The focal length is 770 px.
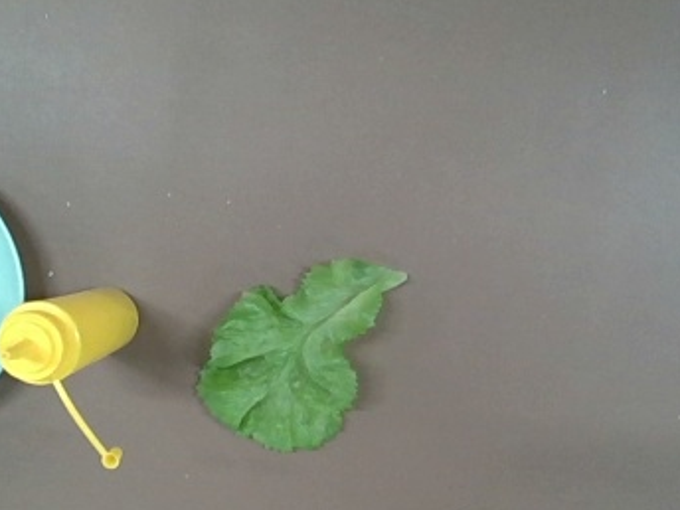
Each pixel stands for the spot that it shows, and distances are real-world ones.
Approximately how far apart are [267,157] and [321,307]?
0.114 metres

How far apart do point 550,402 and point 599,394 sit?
37 millimetres

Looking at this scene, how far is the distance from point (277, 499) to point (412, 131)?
28.9cm

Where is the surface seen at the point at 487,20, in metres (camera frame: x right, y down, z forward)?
(0.102, -0.161, 0.552)

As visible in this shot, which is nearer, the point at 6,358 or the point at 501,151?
the point at 6,358

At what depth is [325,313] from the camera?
0.549 metres

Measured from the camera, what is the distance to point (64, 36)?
21.69 inches

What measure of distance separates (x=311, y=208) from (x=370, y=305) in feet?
0.268

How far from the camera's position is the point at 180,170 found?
0.556 metres

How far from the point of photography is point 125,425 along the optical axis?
563mm

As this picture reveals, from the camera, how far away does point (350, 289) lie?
1.811ft

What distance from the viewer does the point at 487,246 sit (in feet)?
1.833

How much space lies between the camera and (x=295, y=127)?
0.555 metres

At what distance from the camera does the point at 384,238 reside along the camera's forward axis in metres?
0.558

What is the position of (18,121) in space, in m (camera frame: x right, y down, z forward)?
(-0.231, -0.095, 0.553)

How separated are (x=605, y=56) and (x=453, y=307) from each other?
0.204m

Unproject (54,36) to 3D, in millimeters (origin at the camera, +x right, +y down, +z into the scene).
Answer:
(-202, -154, 551)

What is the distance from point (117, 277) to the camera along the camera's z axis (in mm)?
558

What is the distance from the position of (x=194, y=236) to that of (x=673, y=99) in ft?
1.156

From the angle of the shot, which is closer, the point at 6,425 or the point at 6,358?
the point at 6,358
